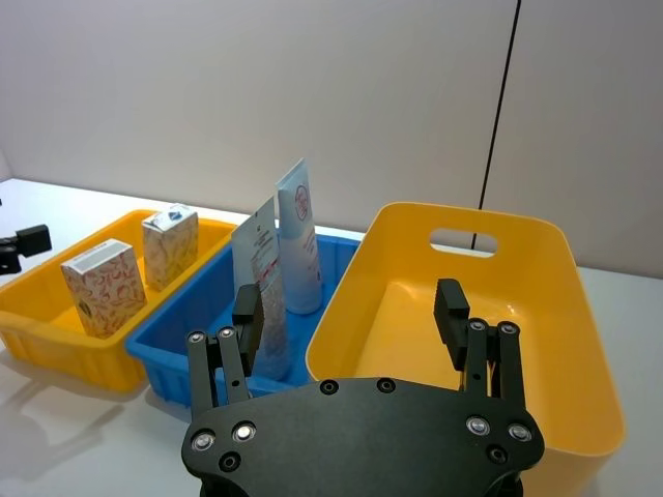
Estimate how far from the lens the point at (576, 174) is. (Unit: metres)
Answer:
approximately 0.548 metres
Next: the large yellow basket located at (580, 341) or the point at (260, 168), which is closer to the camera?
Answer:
the large yellow basket located at (580, 341)
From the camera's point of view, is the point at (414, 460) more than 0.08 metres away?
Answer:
yes
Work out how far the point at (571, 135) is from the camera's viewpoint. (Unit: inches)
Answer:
approximately 20.7 inches
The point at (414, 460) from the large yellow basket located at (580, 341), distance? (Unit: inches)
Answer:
approximately 11.4 inches
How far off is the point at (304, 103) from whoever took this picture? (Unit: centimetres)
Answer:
approximately 60.7 centimetres
